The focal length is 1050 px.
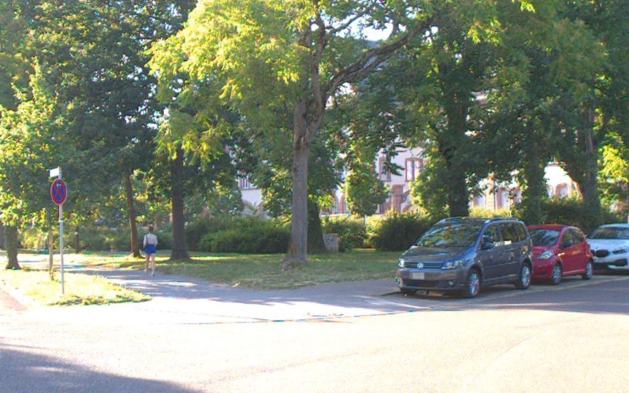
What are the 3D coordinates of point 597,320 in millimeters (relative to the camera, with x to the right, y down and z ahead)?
(4283, 1806, 16354)

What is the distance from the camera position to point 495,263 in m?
24.0

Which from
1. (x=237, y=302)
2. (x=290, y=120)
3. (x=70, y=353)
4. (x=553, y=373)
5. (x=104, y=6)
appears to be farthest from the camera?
(x=104, y=6)

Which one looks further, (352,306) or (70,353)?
(352,306)

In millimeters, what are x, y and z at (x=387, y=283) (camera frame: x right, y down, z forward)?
(1740, 1985, 25253)

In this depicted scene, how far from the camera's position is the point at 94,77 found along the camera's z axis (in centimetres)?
4657

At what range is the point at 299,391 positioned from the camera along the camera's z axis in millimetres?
9693

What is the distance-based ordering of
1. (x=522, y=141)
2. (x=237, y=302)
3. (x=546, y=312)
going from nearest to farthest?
(x=546, y=312)
(x=237, y=302)
(x=522, y=141)

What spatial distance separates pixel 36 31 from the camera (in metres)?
43.7

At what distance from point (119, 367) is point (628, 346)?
20.5 feet

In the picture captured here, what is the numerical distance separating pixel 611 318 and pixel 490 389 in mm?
7576

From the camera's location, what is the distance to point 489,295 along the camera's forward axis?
23.3m

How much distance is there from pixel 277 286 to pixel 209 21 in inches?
244

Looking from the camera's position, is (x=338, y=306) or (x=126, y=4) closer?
(x=338, y=306)

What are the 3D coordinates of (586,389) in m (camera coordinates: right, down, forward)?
(2.49, 1.69, 9.87)

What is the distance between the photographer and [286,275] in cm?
2809

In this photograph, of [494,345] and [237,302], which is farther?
[237,302]

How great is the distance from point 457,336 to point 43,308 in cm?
1149

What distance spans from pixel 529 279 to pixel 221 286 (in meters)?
7.63

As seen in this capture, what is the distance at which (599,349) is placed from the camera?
13.0 meters

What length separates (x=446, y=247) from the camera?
77.1 feet

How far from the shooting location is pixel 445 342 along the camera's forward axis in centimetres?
1374

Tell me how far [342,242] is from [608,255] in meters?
26.2
